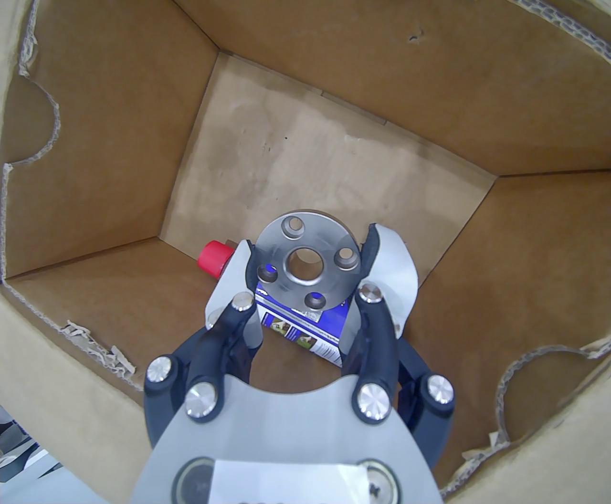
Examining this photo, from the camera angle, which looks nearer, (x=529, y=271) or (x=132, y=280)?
(x=529, y=271)

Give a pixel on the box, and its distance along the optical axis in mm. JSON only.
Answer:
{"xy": [119, 120], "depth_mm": 164}

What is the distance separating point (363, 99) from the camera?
0.18 meters

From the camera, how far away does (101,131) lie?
0.514 ft

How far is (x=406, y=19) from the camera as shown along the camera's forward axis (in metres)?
0.09

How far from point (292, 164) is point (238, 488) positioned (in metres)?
0.23

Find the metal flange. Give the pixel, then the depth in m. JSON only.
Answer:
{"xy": [325, 277], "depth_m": 0.118}

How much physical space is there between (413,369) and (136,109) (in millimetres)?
244

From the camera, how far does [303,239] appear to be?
0.11 metres

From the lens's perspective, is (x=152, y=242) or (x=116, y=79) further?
(x=152, y=242)

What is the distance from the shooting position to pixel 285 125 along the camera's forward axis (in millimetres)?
220

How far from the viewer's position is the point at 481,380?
0.374ft

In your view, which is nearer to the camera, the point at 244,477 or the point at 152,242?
the point at 244,477

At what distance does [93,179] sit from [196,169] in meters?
0.10

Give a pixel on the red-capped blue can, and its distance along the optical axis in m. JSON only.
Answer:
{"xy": [305, 330], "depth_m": 0.193}

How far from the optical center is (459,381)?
0.13 m

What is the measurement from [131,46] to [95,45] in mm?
26

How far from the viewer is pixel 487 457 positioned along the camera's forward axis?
91 mm

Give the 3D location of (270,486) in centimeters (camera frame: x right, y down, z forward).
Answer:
(-0.5, 4.8, 4.2)

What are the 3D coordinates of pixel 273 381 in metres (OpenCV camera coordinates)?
(-0.018, 0.104, 0.171)
